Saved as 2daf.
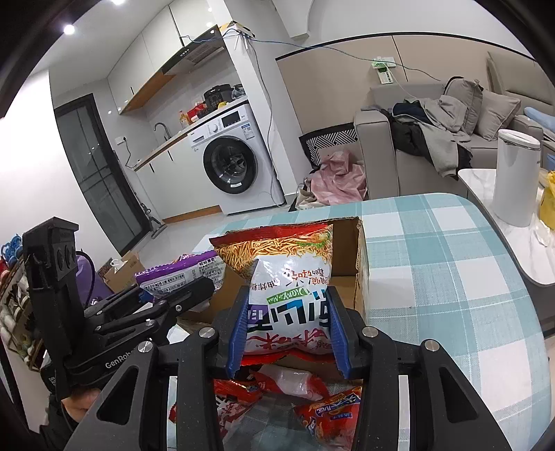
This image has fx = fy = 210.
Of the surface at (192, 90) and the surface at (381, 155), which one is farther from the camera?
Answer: The surface at (192, 90) is farther.
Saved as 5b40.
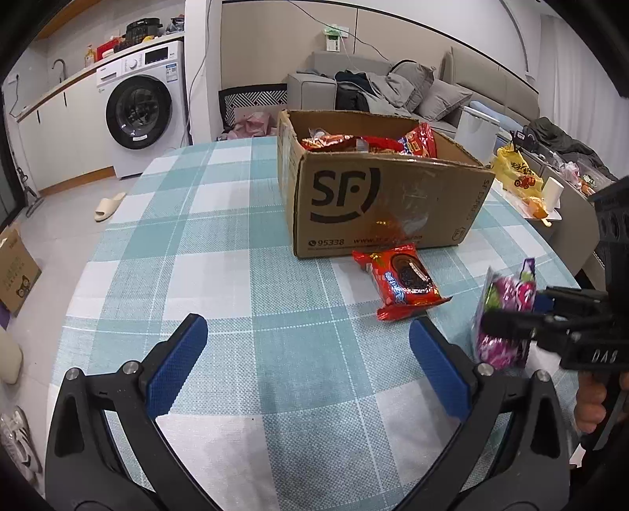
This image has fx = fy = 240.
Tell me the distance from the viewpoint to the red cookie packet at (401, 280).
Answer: Somewhere near 21 centimetres.
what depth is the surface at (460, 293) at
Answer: 24 centimetres from the camera.
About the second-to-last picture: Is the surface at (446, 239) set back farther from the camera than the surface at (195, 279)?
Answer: yes
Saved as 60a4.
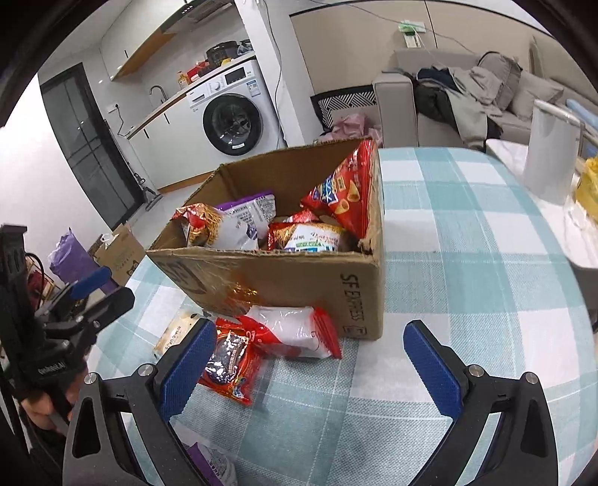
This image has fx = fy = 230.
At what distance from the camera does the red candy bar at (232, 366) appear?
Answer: Around 18 centimetres.
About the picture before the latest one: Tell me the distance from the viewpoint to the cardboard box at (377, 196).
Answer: Depth: 22 centimetres.
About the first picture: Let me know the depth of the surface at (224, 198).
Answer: Depth: 211 centimetres.
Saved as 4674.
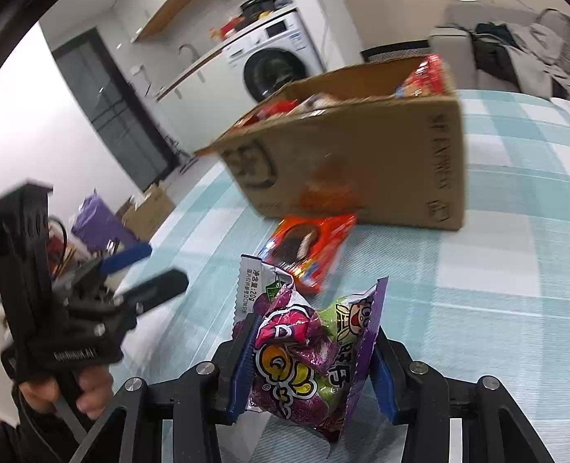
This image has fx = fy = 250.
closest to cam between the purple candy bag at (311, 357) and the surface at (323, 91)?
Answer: Looks like the purple candy bag at (311, 357).
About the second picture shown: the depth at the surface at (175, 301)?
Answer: I'd say 22 centimetres.
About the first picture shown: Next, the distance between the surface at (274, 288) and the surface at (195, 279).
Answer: ~12 centimetres
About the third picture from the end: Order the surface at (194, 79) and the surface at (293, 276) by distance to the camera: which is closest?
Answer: That would be the surface at (293, 276).
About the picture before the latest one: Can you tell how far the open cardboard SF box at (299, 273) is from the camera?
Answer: Maybe 14 centimetres.
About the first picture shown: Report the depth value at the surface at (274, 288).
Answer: Looks like 11 centimetres.
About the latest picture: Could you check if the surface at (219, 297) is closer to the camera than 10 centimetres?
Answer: no
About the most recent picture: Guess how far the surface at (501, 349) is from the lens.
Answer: It's roughly 10 centimetres from the lens.
